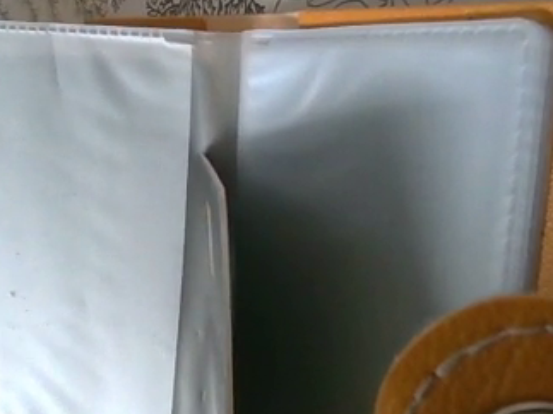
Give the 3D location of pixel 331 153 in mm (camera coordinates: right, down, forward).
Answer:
(7, -7, 92)

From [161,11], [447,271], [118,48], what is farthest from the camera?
[161,11]

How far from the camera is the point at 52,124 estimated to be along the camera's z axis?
0.108m

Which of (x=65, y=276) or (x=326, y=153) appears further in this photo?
(x=65, y=276)

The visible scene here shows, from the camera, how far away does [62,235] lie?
0.369 feet

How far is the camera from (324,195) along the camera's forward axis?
93mm

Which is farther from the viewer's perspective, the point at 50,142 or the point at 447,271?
the point at 50,142

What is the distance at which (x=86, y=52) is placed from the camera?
104 millimetres

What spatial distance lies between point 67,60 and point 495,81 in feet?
0.213

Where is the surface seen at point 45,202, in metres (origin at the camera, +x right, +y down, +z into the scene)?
(-0.039, -0.001, 0.111)

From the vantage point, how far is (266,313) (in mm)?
101

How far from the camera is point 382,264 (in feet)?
0.291

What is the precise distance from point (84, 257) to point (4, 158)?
0.072ft

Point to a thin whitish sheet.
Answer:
(206,315)

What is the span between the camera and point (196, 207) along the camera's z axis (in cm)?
10.4

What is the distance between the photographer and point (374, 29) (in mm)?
85

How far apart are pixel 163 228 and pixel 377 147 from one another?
0.039m
